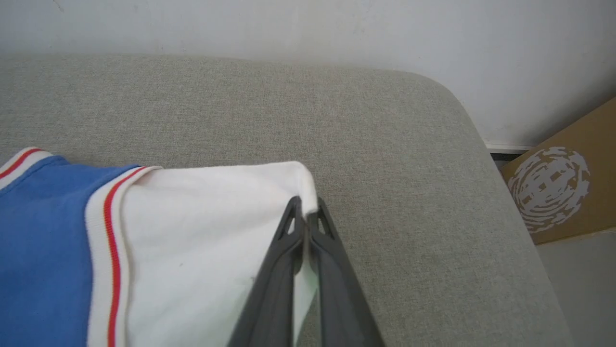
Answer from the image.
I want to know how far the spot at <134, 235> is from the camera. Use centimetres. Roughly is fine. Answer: Roughly 14 cm.
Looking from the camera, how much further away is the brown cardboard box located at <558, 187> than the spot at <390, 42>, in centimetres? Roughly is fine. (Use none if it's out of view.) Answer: About 16 cm.
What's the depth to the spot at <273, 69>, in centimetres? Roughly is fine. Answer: Approximately 28 cm.
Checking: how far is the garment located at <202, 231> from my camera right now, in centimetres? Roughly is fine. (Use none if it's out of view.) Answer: Around 15 cm.
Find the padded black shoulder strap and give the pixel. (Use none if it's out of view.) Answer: none
